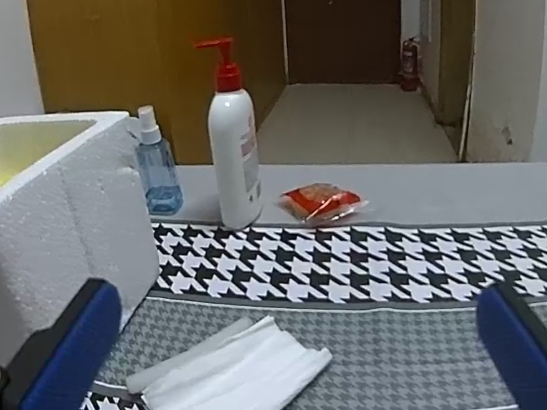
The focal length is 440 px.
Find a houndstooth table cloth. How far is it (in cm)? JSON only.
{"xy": [369, 265], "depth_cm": 39.9}
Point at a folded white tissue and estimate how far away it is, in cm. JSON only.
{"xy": [233, 380], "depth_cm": 27.6}
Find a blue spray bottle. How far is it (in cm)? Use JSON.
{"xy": [158, 172], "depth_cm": 49.3}
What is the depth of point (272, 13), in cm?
344.2
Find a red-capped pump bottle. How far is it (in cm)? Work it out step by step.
Location: (234, 158)
Edge pixels: (209, 136), (257, 128)
Size in pixels = √((257 − 209)² + (136 − 128)²) = 49 px
Real size ≈ 5.2 cm
Depth = focal length × real size / size in pixels = 440 × 5.2 / 49 = 46.7 cm
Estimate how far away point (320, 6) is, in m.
3.748
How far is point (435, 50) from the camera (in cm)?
294.7
